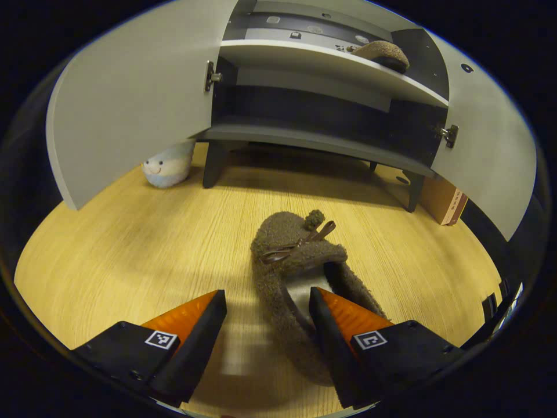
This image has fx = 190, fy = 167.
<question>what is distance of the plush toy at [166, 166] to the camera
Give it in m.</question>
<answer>0.29</answer>
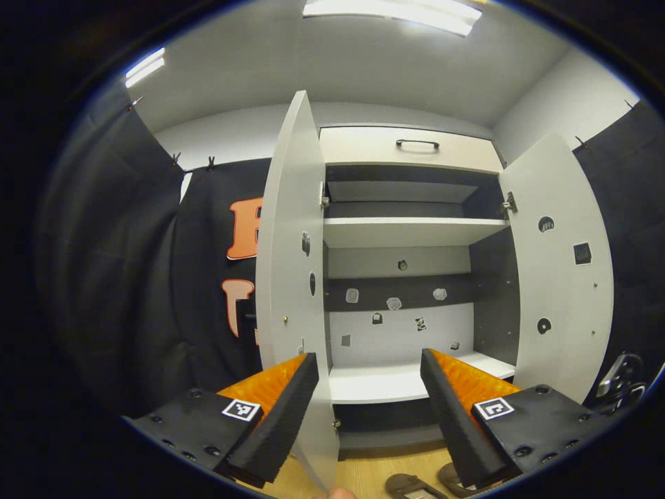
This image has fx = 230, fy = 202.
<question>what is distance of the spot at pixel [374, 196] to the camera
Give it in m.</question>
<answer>0.70</answer>
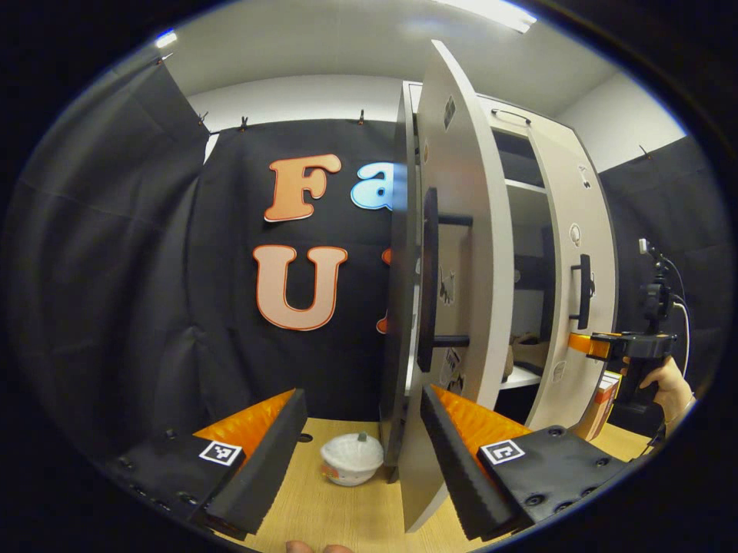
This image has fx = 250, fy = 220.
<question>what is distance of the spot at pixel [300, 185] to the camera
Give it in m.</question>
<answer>0.80</answer>
